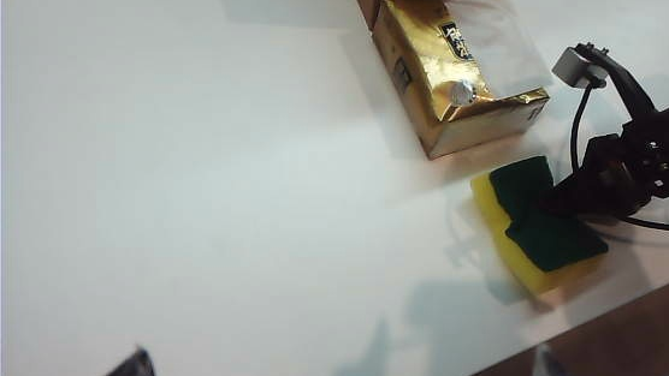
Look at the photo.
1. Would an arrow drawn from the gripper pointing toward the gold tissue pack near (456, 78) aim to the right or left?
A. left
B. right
B
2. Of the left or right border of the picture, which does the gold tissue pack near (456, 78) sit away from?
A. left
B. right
A
